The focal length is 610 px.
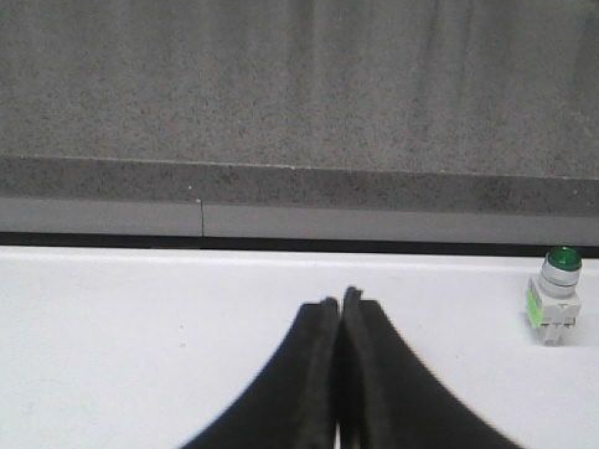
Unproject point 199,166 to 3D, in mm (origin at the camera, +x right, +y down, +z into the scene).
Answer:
(-83, -48, 509)

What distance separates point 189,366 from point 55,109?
0.921ft

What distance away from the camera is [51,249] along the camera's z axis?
1.841ft

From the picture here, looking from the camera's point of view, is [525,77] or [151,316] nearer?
[151,316]

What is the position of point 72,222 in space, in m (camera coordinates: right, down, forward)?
(-0.201, -0.002, 0.559)

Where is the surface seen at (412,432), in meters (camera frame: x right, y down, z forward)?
(0.013, 0.025, 0.073)

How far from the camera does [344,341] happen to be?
4.31 inches

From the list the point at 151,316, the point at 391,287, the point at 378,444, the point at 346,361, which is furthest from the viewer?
the point at 391,287

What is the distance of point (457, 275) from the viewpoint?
0.550 m

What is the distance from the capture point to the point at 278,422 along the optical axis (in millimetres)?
77

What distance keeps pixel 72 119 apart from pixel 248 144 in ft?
0.532

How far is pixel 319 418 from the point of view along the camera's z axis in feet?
0.263

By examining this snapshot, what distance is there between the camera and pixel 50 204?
54.4cm

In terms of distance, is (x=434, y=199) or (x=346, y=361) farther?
(x=434, y=199)

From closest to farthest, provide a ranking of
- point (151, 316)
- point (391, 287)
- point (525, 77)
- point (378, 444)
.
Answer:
point (378, 444) → point (151, 316) → point (391, 287) → point (525, 77)

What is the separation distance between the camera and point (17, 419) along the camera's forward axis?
1.375ft

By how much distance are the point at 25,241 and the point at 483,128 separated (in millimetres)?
442

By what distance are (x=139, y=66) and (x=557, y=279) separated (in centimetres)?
48.0

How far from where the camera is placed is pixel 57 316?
0.496 m

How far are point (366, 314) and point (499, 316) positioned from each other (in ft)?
1.412

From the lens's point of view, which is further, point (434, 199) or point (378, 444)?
point (434, 199)

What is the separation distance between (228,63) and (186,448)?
2.179 ft

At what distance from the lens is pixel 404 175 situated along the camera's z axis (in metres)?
0.513
